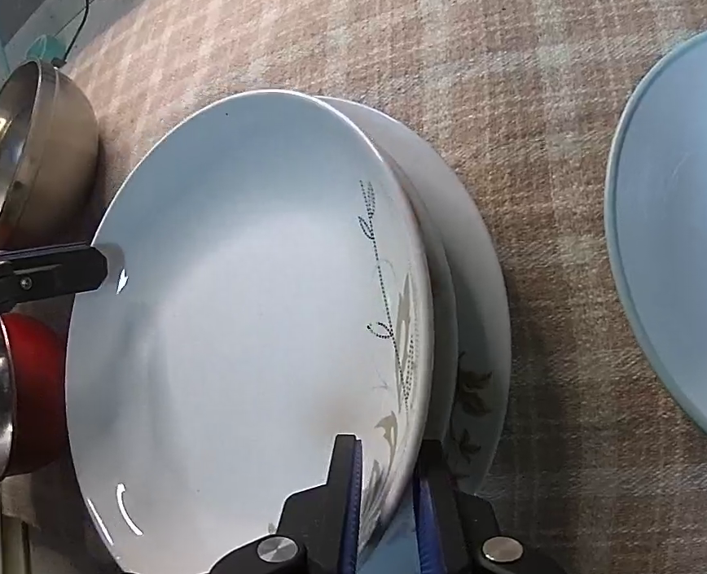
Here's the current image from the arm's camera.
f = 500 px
Is it the case that pixel (x=448, y=492) lies farther from the camera than pixel (x=632, y=569)? Answer: no
How much extra depth does pixel (x=23, y=442) have over pixel (x=310, y=440) (centimeters)? Reply in plain English. Answer: From the camera, pixel (x=23, y=442) is more distant than pixel (x=310, y=440) by 8.0 centimetres.
In this picture, how far from the camera is pixel (x=534, y=541) (centimeters)? Reply in plain English. Answer: Pixel (x=534, y=541) lies at roughly 14.3 centimetres from the camera.
Pick the farther one: pixel (x=488, y=412) or pixel (x=660, y=260). Reply in plain English. Answer: Of pixel (x=488, y=412) and pixel (x=660, y=260), the one farther from the camera is pixel (x=488, y=412).
